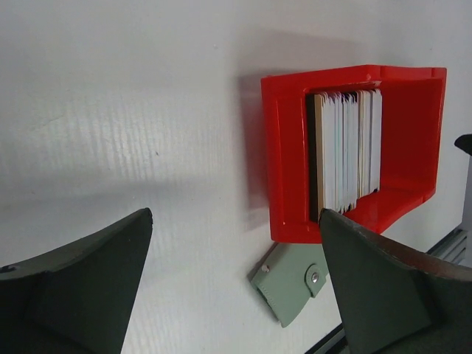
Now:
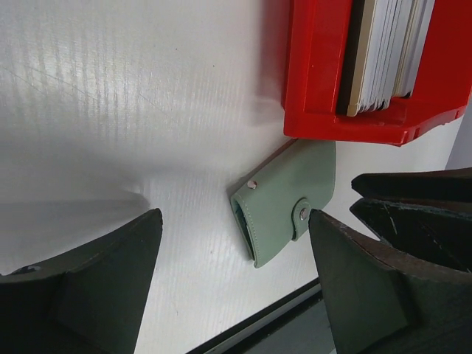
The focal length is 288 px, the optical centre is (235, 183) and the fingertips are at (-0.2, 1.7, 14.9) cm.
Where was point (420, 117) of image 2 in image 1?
[392, 207]
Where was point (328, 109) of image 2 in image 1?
[302, 220]
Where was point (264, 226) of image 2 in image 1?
[283, 295]
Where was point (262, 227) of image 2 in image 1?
[281, 297]
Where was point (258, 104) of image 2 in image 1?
[249, 215]
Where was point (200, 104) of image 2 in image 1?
[213, 227]
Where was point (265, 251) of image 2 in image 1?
[288, 314]
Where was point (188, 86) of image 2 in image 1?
[204, 218]
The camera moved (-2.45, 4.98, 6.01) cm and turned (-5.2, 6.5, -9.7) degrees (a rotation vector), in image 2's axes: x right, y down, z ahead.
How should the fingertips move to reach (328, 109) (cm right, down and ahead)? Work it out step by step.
Match in image 1: (302, 220)
Lens distortion: small
Without the rotation = (302, 220) rotated by (5.2, -6.5, 9.7) degrees = (263, 201)
Disparity in y = 201 - 109 = 92 px
Pixels from centre = 201 - 183 = 18 px
Depth = (focal length × move down - pixels from centre × move ahead) / disparity = (288 × 4.98 - 18 × 6.01) / 92 = (1434.24 - 108.18) / 92 = 1326.06 / 92 = 14.4 cm
Right of the camera = (x - centre x) × depth / focal length = (328 - 235) × 14.4 / 288 = 4.7 cm
Down from the camera = (y - centre y) × depth / focal length = (109 - 183) × 14.4 / 288 = -3.7 cm
From the fingertips = (right, down, depth) - fingertips = (4.7, -3.7, 14.4) - (-0.2, 1.7, 14.9) = (4.9, -5.4, -0.5) cm
Would the fingertips close on that exact spot? no
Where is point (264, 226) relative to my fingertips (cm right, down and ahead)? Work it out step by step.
Match in image 1: (283, 295)
Lens distortion: small
Without the rotation = (283, 295) rotated by (5.2, -6.5, 9.7) degrees = (233, 269)
Disparity in y = 269 - 226 = 43 px
Pixels from centre = 269 - 183 = 86 px
Depth = (focal length × move down - pixels from centre × move ahead) / disparity = (288 × 4.98 - 86 × 6.01) / 43 = (1434.24 - 516.86) / 43 = 917.38 / 43 = 21.3 cm
Right of the camera = (x - centre x) × depth / focal length = (264 - 235) × 21.3 / 288 = 2.1 cm
Down from the camera = (y - centre y) × depth / focal length = (226 - 183) × 21.3 / 288 = 3.2 cm
From the fingertips = (right, down, depth) - fingertips = (2.1, 3.2, 21.3) - (-0.2, 1.7, 14.9) = (2.3, 1.5, 6.4) cm
Would the fingertips close on that exact spot? no
